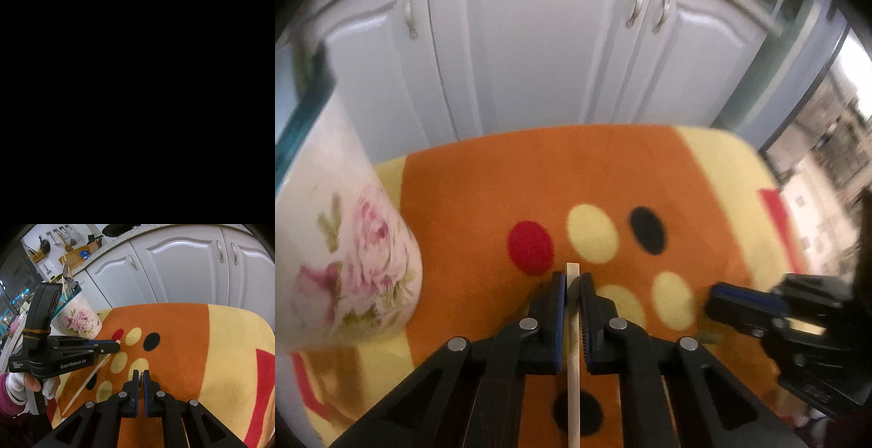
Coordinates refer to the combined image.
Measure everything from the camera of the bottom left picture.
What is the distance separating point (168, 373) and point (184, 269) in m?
0.501

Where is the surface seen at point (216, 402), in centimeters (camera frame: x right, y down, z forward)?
(8.6, 6.1, 8.0)

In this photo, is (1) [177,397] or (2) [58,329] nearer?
(1) [177,397]

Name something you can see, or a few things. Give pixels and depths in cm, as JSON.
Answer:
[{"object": "floral container", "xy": [80, 322], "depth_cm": 20.6}]

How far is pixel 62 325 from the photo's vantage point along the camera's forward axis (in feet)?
0.611

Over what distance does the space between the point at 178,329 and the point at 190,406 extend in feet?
0.409

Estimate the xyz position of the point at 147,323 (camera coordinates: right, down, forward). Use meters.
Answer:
(0.019, -0.044, 0.200)

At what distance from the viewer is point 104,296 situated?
807 millimetres

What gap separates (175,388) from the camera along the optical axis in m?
0.112

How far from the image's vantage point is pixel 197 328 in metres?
0.146

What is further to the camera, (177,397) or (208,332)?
(208,332)

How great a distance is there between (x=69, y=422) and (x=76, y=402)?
0.479ft

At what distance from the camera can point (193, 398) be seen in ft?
0.316

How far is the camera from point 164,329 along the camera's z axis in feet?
0.567

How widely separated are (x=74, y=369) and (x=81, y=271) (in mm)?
840

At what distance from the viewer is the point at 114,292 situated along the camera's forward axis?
2.373 feet

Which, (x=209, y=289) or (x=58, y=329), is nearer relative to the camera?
(x=58, y=329)

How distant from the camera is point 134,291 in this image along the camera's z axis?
0.640 m
